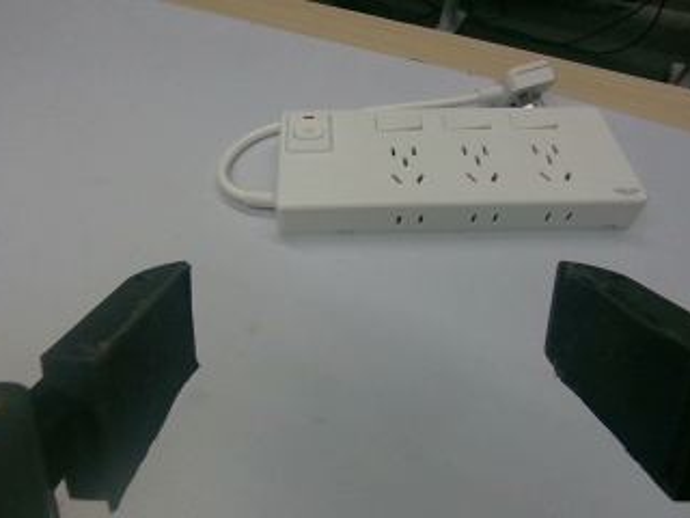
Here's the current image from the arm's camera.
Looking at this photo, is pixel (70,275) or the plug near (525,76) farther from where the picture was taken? The plug near (525,76)
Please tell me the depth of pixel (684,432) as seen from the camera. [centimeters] 7.0 centimeters
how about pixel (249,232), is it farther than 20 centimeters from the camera Yes
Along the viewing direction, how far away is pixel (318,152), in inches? 11.2 inches
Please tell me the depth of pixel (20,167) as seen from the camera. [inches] 12.0 inches
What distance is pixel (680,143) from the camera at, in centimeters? 33.8 centimeters
